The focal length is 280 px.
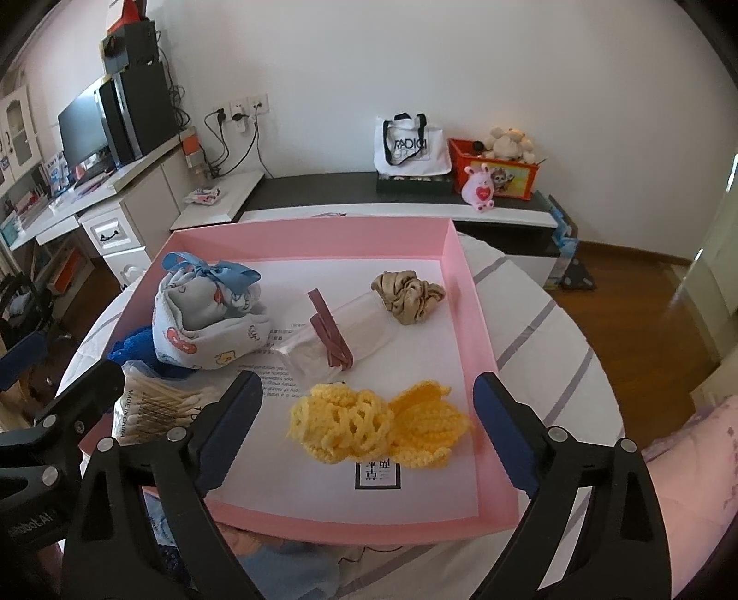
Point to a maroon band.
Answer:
[337, 337]

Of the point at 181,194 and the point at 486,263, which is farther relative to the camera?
the point at 181,194

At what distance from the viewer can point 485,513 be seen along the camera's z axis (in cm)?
11.9

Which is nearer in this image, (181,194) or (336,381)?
(336,381)

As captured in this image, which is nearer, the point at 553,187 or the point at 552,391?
the point at 552,391

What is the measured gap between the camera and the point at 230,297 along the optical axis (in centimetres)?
18.5

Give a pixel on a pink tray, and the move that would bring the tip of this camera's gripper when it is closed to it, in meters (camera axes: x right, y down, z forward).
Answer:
(466,296), offset (0.074, -0.038, 0.075)

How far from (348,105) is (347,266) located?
1025 millimetres

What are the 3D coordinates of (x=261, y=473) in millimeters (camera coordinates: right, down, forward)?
(-68, 114, 151)

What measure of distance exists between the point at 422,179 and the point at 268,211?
599 mm

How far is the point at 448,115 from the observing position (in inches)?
38.60

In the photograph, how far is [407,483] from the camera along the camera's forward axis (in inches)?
5.78

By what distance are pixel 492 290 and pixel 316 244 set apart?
176mm

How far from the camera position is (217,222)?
0.93 m

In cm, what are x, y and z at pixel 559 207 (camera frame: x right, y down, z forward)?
(93.4, -43.8, 109.0)

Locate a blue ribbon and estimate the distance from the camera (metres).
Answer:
(240, 276), 0.186 metres

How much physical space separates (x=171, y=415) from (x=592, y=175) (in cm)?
177.7

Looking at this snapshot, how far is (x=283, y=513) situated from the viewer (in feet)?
0.44

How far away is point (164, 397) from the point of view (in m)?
0.14

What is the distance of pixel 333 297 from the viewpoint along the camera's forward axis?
25.1cm

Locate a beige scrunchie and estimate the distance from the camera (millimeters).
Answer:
[408,296], 212 millimeters
